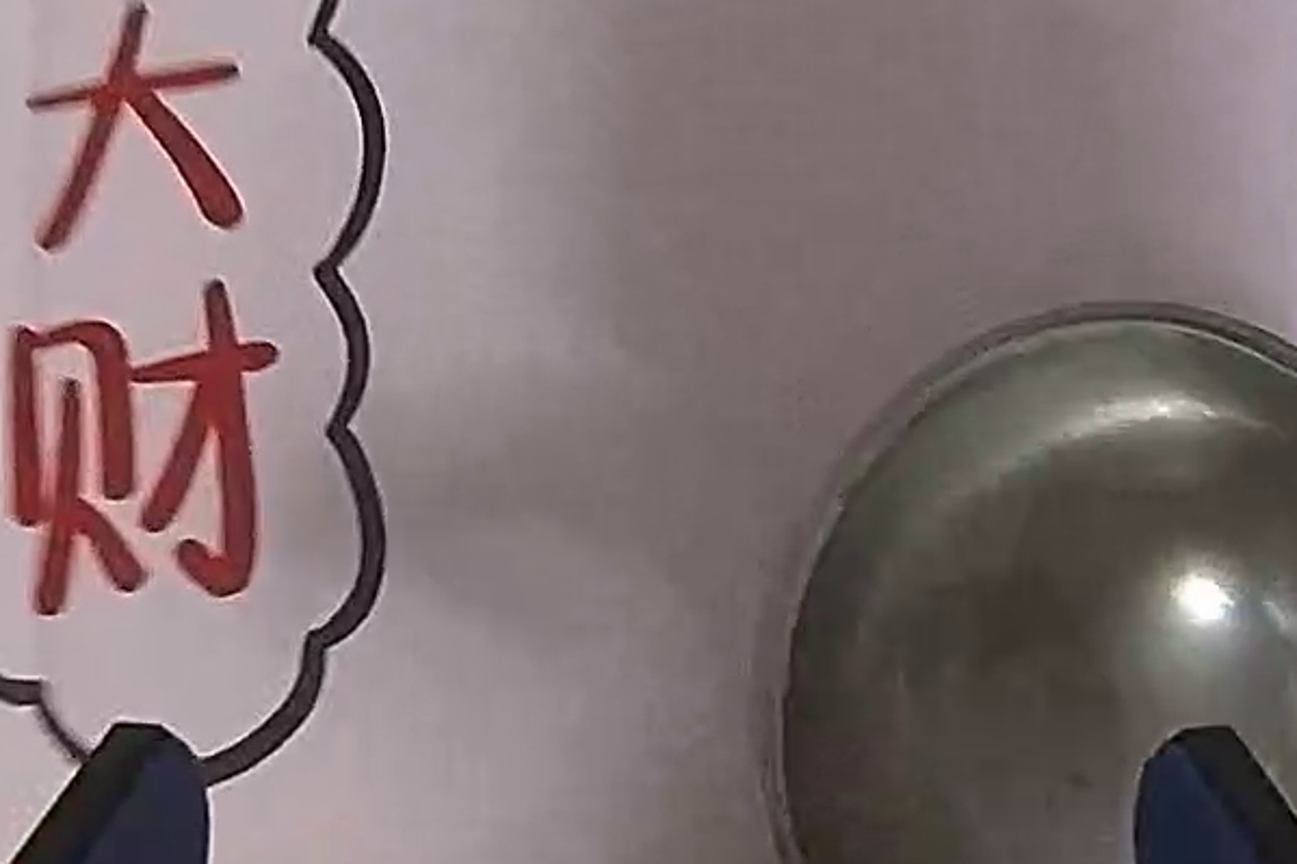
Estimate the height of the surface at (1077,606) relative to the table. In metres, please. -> About 0.043 m.
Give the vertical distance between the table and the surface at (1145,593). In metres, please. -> About 0.044 m.
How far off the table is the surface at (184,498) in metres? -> About 0.000 m.
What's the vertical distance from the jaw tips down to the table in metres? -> About 0.069 m.
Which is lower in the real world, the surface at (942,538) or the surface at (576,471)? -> The surface at (576,471).
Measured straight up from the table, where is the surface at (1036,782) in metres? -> About 0.033 m.
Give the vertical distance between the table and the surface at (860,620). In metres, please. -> About 0.054 m.
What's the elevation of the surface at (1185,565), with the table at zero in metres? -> About 0.046 m.
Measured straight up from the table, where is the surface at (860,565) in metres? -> About 0.056 m.
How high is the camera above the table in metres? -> About 0.202 m.
